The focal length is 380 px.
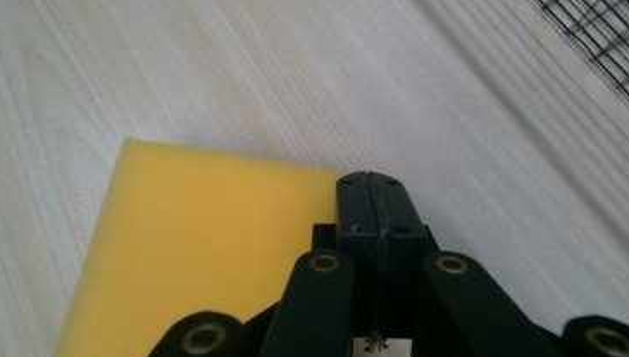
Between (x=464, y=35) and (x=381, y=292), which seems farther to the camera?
(x=464, y=35)

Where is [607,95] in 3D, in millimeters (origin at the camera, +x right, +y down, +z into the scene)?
(108, -30, 132)

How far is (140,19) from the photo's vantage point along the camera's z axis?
0.519 feet

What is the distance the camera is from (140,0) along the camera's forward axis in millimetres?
160

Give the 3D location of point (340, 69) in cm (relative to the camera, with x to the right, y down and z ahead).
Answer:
(1.0, -4.2, 14.5)

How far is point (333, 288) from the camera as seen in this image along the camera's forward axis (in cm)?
6.4

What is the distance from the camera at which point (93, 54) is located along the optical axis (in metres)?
0.157

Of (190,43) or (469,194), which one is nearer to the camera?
(469,194)

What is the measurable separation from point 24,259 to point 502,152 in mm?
179

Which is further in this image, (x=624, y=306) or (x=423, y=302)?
(x=624, y=306)

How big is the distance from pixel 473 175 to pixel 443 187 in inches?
0.45

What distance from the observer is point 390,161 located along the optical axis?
135 mm

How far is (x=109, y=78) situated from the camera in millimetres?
154

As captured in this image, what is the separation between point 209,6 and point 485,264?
147 millimetres

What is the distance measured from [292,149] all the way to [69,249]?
0.295 ft

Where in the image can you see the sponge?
[197, 252]

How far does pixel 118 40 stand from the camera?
0.516 ft

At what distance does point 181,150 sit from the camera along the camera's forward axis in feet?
0.438
